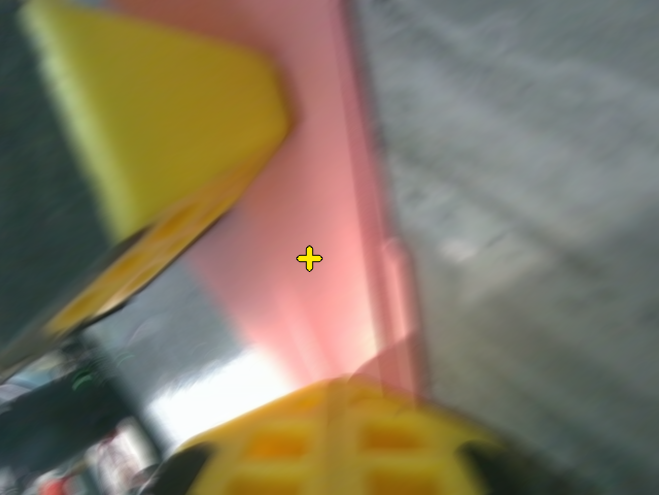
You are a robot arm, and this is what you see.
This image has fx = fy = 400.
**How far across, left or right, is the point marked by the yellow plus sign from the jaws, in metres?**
0.006 to the left

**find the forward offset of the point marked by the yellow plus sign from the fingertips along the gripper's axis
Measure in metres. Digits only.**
0.012

